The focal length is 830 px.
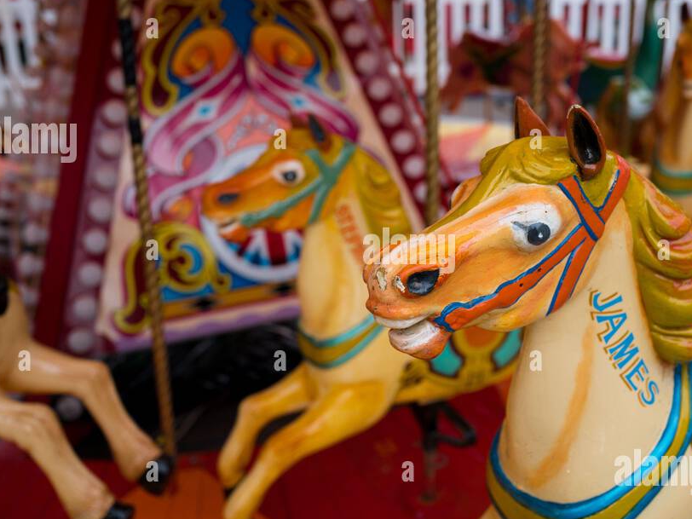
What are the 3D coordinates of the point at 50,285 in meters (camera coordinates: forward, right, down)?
(2.48, -0.85, 0.08)

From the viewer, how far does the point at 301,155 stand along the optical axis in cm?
174

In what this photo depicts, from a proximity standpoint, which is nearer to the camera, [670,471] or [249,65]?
[670,471]

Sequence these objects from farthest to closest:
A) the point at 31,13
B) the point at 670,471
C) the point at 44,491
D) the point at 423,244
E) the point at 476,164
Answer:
the point at 31,13 → the point at 476,164 → the point at 44,491 → the point at 670,471 → the point at 423,244

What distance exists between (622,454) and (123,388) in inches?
73.3

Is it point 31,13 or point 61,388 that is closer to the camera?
point 61,388

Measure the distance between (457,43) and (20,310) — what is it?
4011 millimetres

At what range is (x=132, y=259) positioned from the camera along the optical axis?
2.54 meters

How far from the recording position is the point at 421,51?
25.7ft

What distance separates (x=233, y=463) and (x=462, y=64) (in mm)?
3838

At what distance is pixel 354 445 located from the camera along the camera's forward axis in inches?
90.2

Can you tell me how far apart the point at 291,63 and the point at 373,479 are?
131cm

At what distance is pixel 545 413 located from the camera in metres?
1.05

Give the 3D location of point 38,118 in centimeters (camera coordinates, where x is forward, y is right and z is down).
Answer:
(273, -97, -45)

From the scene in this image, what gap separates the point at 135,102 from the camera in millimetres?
1718

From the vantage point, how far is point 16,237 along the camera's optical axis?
117 inches

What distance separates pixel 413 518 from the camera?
1.94 metres

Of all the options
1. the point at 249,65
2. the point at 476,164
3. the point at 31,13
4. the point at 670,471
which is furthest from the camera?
the point at 31,13

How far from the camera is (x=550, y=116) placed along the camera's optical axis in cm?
487

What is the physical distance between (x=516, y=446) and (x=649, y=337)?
229 mm

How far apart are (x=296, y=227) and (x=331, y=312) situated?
195mm

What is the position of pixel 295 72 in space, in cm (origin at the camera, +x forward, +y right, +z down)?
(265, -16, -58)

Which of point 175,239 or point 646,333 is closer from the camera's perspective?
point 646,333
